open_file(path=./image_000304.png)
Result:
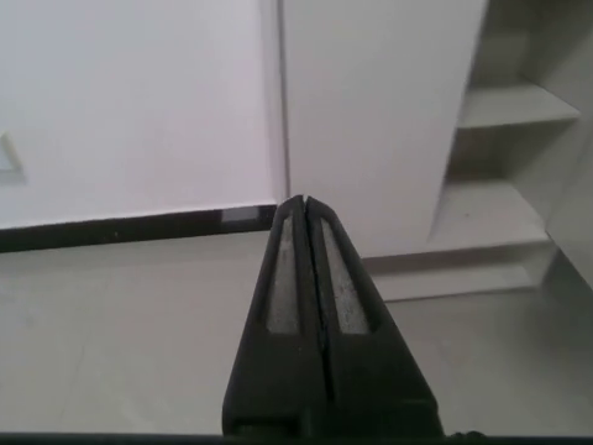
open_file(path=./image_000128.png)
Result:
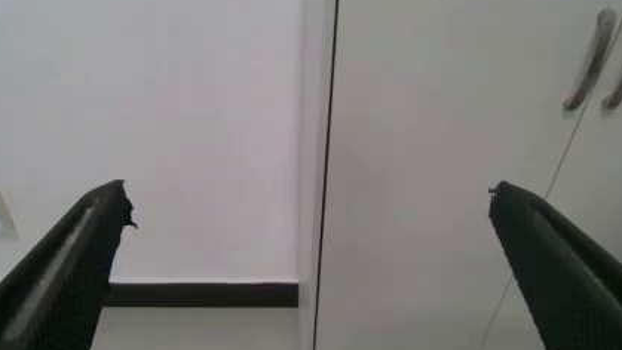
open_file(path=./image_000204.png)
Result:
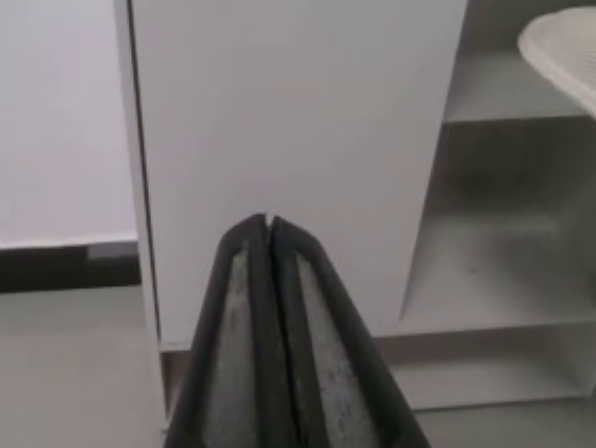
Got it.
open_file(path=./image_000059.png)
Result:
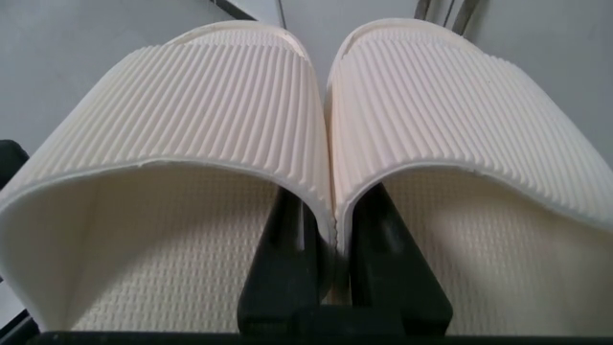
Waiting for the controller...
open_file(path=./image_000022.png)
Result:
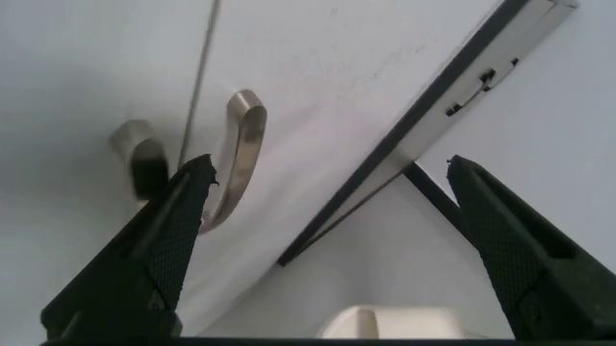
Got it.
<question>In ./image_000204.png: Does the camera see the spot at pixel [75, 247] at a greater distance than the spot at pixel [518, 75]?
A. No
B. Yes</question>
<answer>B</answer>
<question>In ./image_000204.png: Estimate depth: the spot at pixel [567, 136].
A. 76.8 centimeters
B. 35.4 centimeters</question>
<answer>A</answer>
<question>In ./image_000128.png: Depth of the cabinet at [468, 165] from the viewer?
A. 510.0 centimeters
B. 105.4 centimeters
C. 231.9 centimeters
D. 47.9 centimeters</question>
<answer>D</answer>
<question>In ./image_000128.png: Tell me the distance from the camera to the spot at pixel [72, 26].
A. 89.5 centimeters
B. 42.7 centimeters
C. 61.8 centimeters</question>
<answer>C</answer>
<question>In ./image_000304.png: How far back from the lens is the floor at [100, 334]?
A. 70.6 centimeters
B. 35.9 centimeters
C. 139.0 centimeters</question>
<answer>A</answer>
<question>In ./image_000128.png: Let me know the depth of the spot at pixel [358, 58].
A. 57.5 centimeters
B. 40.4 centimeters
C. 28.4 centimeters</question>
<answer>B</answer>
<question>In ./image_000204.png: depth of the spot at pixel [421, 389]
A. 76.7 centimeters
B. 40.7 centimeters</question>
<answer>A</answer>
